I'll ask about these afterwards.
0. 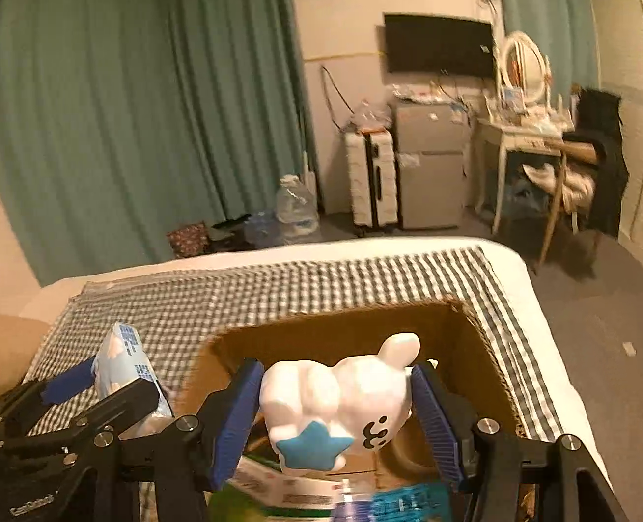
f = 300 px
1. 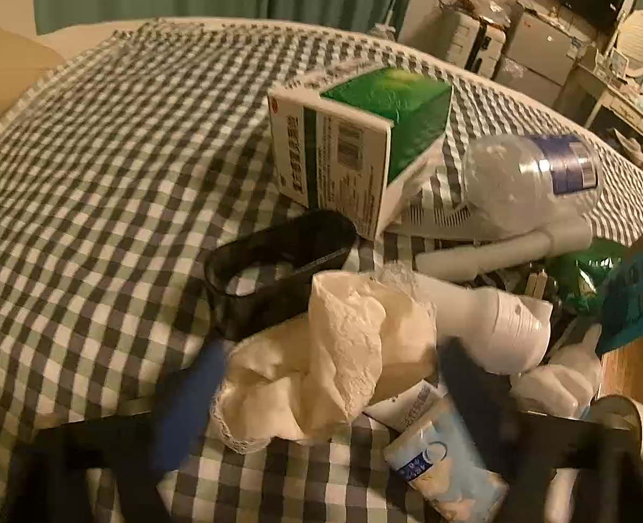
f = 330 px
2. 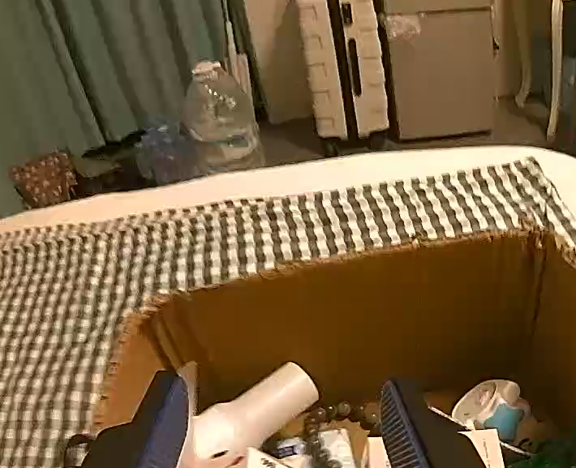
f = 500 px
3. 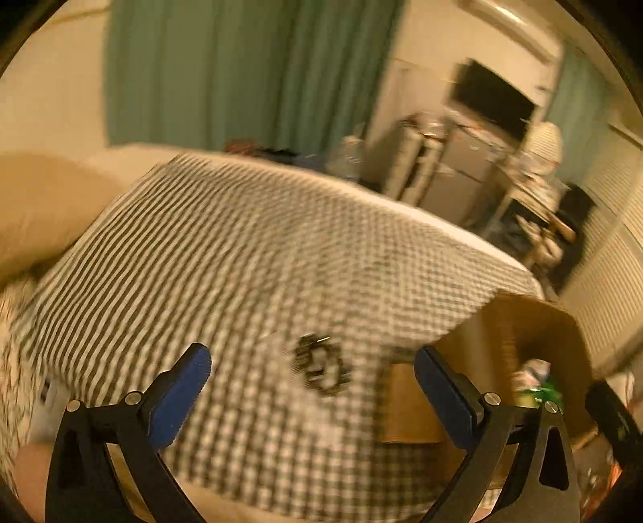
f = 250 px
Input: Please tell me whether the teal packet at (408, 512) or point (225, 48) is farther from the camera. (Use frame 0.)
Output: point (225, 48)
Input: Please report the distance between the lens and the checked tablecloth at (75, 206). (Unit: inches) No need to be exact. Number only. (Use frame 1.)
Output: 7
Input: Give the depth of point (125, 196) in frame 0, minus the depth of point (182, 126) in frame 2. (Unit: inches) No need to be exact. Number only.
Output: -18
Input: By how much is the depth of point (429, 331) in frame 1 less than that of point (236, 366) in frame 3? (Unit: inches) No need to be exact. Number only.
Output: 7
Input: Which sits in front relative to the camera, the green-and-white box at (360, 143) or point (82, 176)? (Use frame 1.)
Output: green-and-white box at (360, 143)
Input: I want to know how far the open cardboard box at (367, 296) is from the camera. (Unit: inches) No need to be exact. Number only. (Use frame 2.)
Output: 11
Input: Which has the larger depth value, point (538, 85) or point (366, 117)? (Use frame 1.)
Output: point (538, 85)
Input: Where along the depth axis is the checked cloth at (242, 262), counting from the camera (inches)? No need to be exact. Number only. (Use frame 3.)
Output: 15
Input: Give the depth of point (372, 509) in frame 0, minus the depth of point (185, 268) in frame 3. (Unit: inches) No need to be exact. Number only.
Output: -6
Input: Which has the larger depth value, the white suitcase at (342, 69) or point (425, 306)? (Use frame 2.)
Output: white suitcase at (342, 69)
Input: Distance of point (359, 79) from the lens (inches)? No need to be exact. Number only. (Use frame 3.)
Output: 59
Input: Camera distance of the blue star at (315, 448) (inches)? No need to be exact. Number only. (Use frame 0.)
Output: 4
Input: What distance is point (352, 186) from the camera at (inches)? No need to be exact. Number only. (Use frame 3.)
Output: 22
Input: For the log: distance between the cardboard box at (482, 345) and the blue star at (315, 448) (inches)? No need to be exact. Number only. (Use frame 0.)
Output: 7
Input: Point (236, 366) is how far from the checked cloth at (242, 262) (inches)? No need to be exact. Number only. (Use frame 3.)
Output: 7
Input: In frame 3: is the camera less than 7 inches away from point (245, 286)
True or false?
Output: False
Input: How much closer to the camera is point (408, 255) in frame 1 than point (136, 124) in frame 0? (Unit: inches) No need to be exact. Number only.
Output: 48
